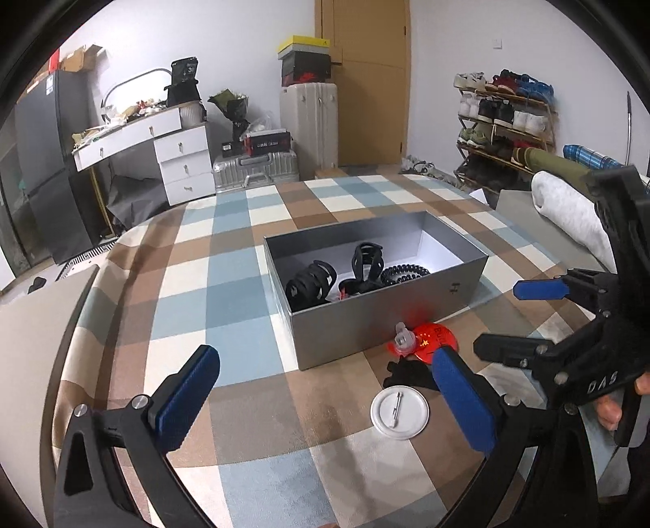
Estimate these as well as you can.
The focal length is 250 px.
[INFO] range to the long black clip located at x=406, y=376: 16.8 cm
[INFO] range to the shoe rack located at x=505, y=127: 91.9 cm
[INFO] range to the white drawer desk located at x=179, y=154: 120.1 cm
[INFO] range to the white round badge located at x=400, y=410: 15.4 cm
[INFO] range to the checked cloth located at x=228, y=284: 26.3 cm
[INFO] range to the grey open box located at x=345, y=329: 17.1 cm
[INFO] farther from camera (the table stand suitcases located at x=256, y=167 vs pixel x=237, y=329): the table stand suitcases located at x=256, y=167
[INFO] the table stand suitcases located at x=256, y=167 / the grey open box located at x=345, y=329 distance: 128.9 cm
